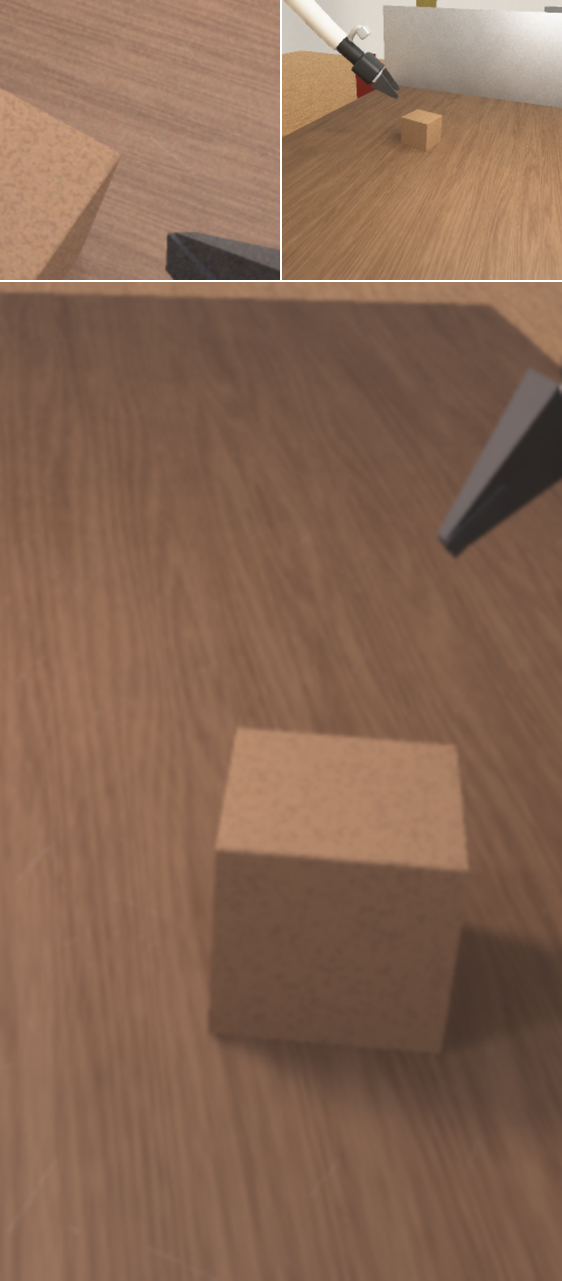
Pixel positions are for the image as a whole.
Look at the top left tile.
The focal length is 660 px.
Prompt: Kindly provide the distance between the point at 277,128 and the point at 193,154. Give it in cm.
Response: 5.8

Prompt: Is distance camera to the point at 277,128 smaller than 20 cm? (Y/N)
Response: N

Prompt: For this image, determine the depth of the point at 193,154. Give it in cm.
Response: 39.0

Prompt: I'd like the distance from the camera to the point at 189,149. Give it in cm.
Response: 39.2

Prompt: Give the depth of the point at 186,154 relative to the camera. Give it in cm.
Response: 38.9

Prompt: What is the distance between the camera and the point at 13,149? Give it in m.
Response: 0.255

